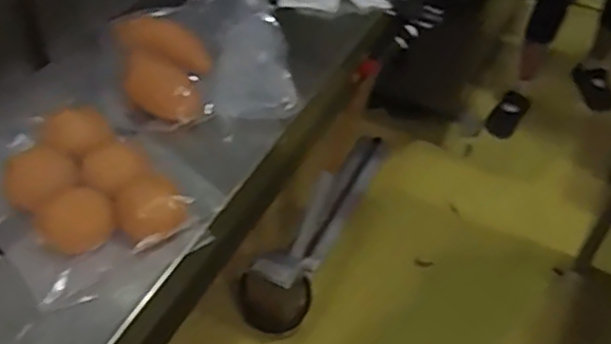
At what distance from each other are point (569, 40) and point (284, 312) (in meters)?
1.36

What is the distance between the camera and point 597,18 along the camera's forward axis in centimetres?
215.8

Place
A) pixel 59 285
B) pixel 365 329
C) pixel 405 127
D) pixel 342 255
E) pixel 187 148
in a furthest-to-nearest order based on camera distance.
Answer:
pixel 405 127, pixel 342 255, pixel 365 329, pixel 187 148, pixel 59 285

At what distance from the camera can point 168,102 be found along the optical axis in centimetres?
82.5

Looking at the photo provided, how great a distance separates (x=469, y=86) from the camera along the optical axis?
2177 millimetres

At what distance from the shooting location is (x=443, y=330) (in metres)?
1.57

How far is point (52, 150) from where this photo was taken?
2.451ft

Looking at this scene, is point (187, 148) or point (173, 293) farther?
point (187, 148)

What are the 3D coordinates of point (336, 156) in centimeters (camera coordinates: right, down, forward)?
(8.1, -4.0, 171.7)

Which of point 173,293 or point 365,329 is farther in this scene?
point 365,329

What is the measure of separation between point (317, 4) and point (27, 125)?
1.751ft

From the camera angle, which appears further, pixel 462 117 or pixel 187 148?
pixel 462 117

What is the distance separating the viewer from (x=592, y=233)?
1774 millimetres

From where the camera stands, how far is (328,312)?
1.67 meters

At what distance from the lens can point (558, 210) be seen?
7.678 feet

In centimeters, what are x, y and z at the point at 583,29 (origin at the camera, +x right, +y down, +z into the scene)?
(93.4, -48.1, 216.7)

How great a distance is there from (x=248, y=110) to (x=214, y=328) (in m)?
1.01

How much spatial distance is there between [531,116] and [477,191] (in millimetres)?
354

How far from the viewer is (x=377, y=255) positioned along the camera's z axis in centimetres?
203.5

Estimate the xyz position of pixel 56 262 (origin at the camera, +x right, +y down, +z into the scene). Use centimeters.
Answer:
(-26.2, 9.5, 69.9)

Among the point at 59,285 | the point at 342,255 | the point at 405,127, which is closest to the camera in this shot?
the point at 59,285

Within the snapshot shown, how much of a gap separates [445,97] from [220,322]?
1044mm

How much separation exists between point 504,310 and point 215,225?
104.9 centimetres
